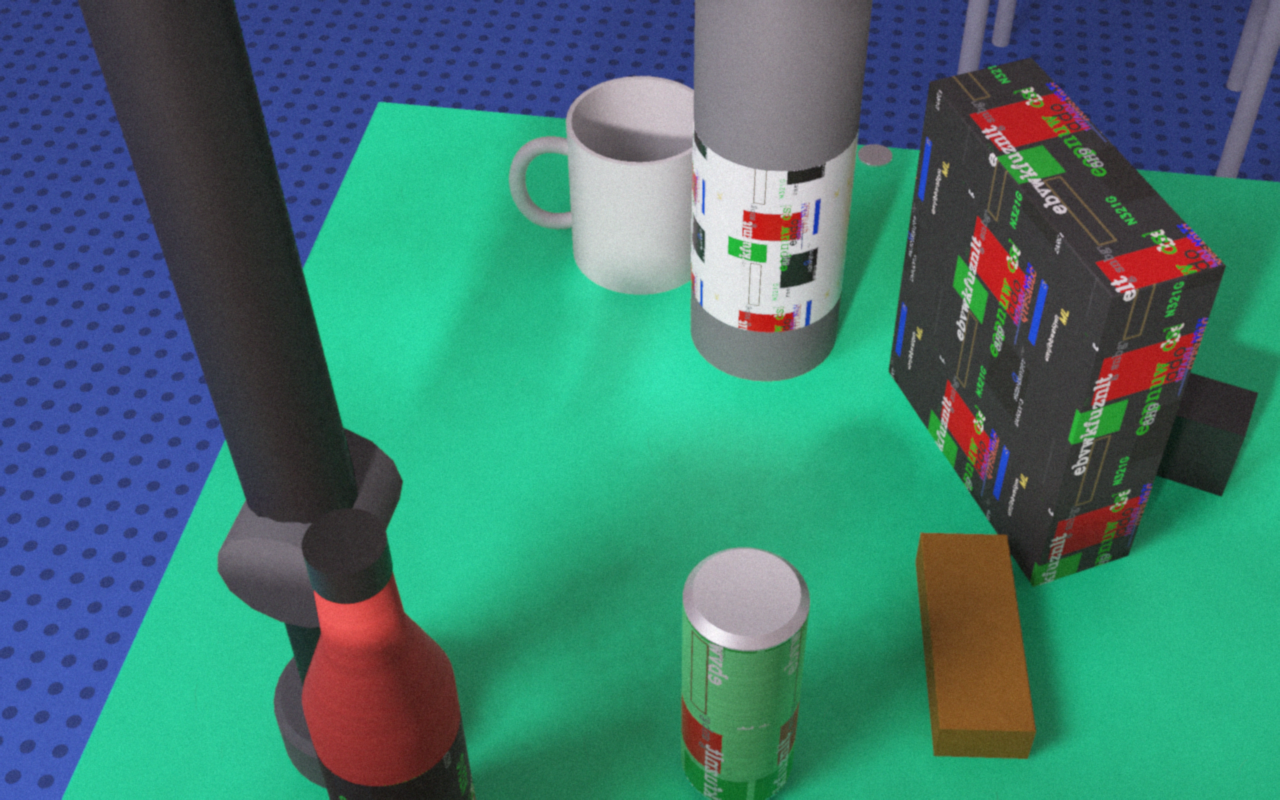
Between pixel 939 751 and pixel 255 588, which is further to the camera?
pixel 939 751

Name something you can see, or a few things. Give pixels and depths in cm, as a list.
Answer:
- mug (622,198): 94.0 cm
- bottle (377,676): 60.0 cm

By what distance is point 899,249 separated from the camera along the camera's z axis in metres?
1.019

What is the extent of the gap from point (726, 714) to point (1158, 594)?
0.891ft

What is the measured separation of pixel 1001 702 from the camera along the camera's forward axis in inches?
29.89

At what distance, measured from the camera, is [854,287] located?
0.995 m

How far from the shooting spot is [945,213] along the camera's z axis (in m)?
0.817

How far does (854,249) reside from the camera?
3.345 feet

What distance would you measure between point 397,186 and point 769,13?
37.5 centimetres

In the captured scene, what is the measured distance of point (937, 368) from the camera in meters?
0.877

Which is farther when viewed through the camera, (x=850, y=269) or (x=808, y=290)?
(x=850, y=269)

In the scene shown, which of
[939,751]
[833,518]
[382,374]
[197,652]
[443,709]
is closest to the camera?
[443,709]

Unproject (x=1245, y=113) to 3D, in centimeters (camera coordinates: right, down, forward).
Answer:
(81.8, -38.7, 217.9)

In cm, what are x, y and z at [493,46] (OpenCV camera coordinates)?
(-24.5, -59.0, 269.4)

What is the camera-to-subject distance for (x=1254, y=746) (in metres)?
0.770

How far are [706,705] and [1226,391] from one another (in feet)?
1.174

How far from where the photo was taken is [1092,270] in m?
0.698

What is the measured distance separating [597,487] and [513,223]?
231 millimetres
